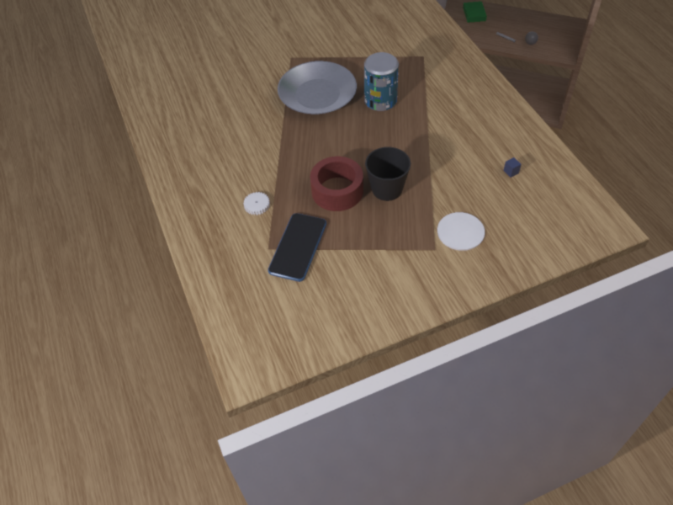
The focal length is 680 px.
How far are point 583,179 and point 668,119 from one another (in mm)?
1398

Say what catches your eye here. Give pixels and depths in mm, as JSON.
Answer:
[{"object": "phone", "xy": [297, 247], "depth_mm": 1307}, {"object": "block", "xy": [511, 167], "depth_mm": 1382}, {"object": "gear", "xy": [257, 203], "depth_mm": 1377}]

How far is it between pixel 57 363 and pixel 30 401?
132 millimetres

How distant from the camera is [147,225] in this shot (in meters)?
2.336

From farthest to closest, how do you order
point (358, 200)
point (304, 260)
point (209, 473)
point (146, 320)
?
point (146, 320) → point (209, 473) → point (358, 200) → point (304, 260)

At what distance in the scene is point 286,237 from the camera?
52.08 inches

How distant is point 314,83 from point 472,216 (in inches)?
20.42

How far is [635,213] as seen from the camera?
2.283 metres

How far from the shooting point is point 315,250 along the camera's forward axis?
51.45 inches

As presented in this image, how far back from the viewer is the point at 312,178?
1357 mm

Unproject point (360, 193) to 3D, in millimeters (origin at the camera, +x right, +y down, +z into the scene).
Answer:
(48, -119, 1365)

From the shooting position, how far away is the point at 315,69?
160.3 centimetres

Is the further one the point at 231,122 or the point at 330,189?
the point at 231,122

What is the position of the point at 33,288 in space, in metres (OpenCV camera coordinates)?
(-0.982, 0.116, 2.203)

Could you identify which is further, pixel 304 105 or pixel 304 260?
pixel 304 105

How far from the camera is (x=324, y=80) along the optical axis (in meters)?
1.596

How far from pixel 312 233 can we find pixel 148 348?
954mm

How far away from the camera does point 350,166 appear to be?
54.12 inches
